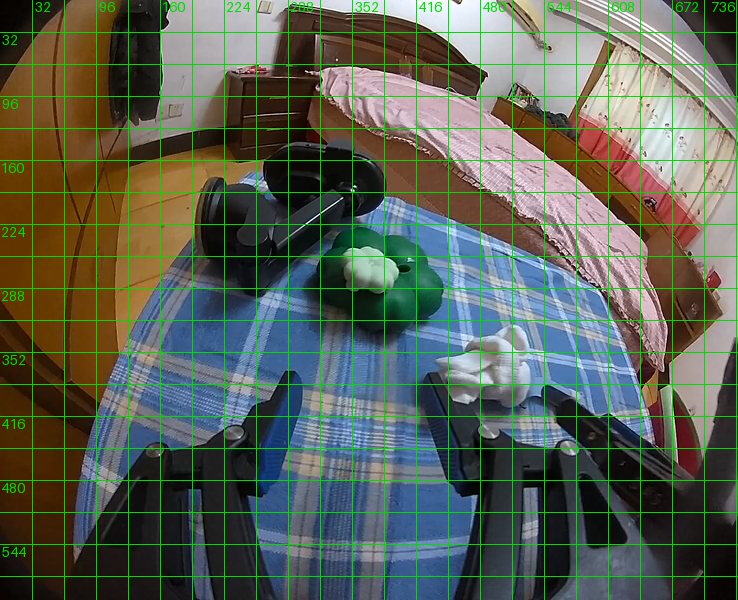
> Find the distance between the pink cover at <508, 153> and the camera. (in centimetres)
114.1
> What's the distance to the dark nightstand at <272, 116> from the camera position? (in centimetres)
120.9
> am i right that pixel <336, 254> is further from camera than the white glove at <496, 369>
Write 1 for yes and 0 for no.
1
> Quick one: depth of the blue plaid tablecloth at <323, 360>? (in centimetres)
17.2
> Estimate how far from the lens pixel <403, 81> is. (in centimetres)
142.9
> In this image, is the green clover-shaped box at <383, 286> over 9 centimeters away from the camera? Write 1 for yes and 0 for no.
1
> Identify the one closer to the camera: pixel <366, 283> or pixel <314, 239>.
pixel <366, 283>
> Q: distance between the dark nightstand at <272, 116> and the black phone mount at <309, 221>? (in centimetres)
147.1
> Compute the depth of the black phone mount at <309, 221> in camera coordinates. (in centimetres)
18.5
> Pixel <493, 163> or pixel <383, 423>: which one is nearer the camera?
pixel <383, 423>
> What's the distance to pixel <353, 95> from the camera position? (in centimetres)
110.3
